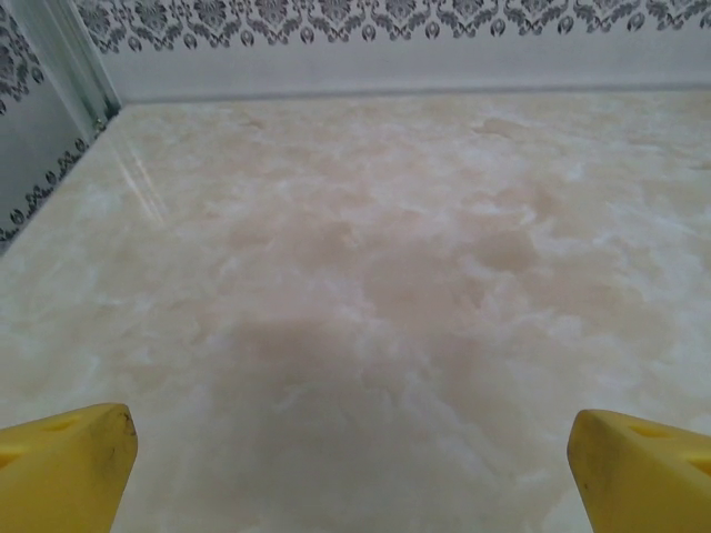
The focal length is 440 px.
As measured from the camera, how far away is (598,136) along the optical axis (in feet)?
1.148

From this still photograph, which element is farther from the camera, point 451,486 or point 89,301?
point 89,301

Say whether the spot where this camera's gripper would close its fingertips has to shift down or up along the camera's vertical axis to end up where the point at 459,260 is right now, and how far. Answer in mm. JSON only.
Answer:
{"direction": "up", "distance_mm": 40}

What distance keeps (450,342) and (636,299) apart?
11.0 cm

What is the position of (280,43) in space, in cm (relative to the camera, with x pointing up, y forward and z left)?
(22.4, 43.0, 6.7)

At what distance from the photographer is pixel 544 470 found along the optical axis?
0.190 metres

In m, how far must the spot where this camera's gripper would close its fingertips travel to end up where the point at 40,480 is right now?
0.056

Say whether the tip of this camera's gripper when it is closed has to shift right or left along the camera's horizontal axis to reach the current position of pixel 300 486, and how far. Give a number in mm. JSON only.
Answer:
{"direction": "left", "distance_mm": 22}

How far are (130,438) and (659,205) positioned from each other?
0.335m

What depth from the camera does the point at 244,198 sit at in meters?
0.332

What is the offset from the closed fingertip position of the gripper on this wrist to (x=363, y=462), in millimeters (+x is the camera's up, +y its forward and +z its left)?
(-54, 105, -6)

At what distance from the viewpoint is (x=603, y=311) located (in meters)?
0.242

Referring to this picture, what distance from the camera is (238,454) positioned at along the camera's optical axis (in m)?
0.206

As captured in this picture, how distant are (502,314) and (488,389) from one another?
0.156ft

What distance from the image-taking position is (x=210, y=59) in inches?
17.61

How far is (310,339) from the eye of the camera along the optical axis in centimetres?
24.5

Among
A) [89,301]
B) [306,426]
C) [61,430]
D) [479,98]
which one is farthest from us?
[479,98]

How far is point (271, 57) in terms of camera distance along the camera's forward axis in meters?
0.441

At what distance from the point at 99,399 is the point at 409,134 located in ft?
0.970

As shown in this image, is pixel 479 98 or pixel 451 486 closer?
pixel 451 486

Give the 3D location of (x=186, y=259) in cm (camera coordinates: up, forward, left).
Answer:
(0.7, 29.4, 10.9)

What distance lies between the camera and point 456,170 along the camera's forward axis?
33.5cm

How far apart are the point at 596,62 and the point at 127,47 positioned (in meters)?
0.466

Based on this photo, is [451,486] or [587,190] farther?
[587,190]

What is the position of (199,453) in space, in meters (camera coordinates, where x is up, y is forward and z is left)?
(-0.087, 0.207, 0.071)

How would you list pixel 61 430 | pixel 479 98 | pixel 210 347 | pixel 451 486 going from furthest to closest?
pixel 479 98, pixel 210 347, pixel 451 486, pixel 61 430

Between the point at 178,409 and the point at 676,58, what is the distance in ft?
1.671
